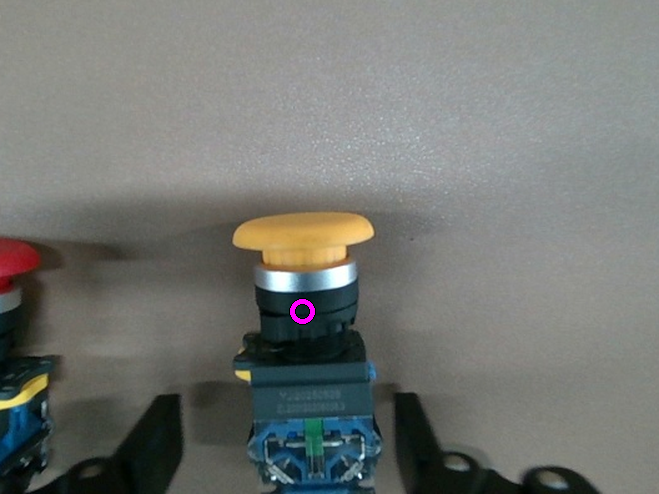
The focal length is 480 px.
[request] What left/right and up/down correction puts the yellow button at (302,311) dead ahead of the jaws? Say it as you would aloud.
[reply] One centimetre right, four centimetres up.
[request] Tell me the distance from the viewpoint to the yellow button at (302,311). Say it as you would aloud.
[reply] Thirteen centimetres.
